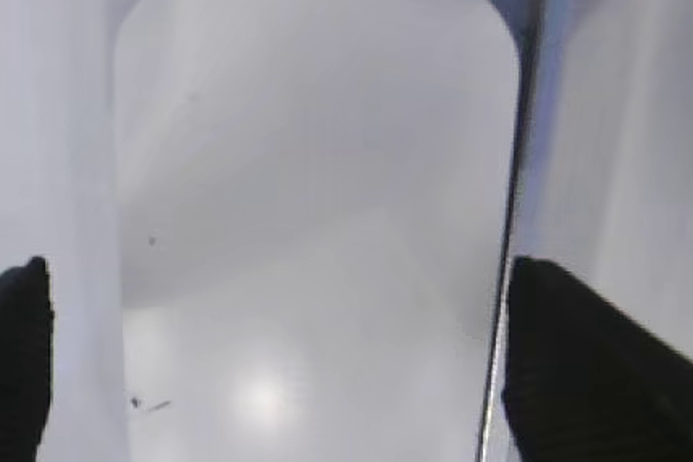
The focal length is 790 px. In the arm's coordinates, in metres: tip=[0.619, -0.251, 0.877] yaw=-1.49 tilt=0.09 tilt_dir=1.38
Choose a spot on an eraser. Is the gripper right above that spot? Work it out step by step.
Eraser: at (310, 144)
Going straight down, the gripper lands at: (276, 295)
Offset right in the image ≈ 0.004 m
Offset up in the image ≈ 0.025 m
Image right, in the arm's axes = (cos(yaw), sin(yaw)) = (cos(-1.49), sin(-1.49)) = (0.081, -0.997)
Image up, in the arm's axes = (-sin(yaw), cos(yaw)) = (0.997, 0.081)
Move = offset right × image right + offset up × image up = 0.004 × (0.081, -0.997) + 0.025 × (0.997, 0.081) = (0.025, -0.002) m
Goal = tip + move = (0.619, -0.251) + (0.025, -0.002) = (0.644, -0.253) m
Length of the move = √(0.025² + (-0.002)²) = 0.025 m
Lined up (within 0.02 m)? 0.025 ≥ 0.02, so no
